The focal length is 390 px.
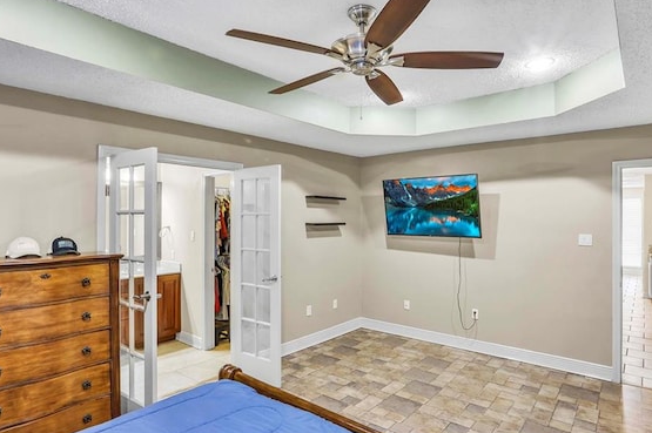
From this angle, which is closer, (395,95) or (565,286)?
(395,95)

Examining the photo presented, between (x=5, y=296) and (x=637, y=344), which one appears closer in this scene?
(x=5, y=296)

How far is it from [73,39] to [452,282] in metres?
4.18

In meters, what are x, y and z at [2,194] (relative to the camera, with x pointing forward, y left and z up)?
(2.51, 2.05, 0.14)

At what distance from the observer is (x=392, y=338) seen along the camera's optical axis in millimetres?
4932

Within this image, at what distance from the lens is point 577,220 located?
12.7ft

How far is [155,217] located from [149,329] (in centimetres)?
79

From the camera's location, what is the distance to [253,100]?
311cm

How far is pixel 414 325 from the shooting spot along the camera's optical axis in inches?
195

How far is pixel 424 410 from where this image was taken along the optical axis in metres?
3.10

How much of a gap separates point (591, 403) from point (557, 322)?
92 centimetres

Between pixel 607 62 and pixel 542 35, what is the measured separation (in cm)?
66

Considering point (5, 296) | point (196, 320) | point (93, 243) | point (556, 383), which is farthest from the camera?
point (196, 320)

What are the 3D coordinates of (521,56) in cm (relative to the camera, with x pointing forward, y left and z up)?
(276, -136, 111)

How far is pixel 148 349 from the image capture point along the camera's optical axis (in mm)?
2749

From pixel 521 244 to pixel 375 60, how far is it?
3.05 m

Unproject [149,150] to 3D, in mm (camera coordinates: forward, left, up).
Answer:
(2698, 1200, 446)

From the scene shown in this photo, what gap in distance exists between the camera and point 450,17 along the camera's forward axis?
2.23 m

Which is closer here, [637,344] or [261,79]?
[261,79]

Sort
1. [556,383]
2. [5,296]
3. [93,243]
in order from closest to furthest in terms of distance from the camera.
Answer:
[5,296]
[93,243]
[556,383]

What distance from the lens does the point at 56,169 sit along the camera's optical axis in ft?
9.03

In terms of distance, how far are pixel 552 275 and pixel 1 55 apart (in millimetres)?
4711

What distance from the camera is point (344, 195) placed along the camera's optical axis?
5228 mm
